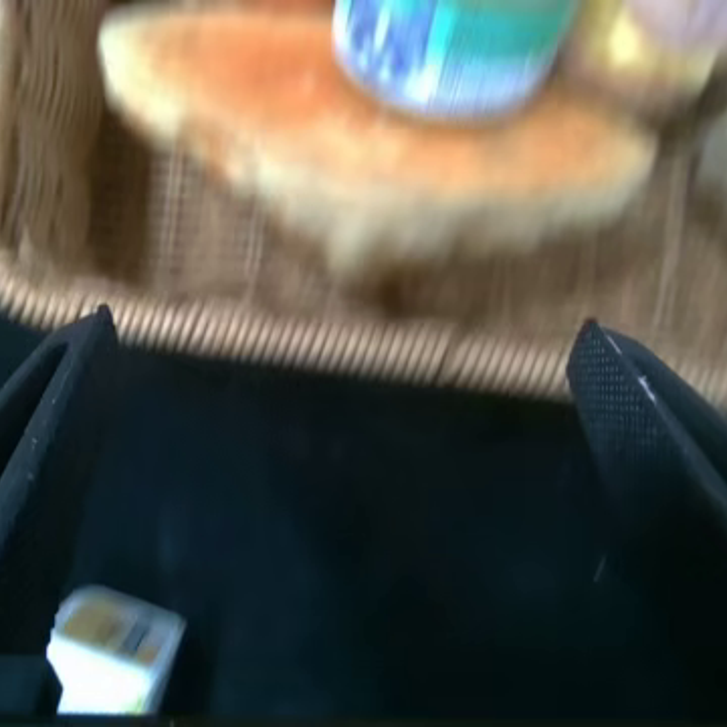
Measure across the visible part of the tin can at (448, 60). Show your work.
True size ≈ 5.5 cm
Edges: (340, 60), (552, 60)
Apparent size = 552 − 340 = 212 px
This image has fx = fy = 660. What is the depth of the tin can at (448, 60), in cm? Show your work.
Depth = focal length × true size ÷ apparent size = 660 × 5.5 ÷ 212 = 17.1 cm
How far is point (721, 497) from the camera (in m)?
0.09
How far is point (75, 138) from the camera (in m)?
0.22
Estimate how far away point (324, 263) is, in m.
0.24
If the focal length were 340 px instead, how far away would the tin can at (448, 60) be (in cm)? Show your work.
Depth = focal length × true size ÷ apparent size = 340 × 5.5 ÷ 212 = 8.8 cm
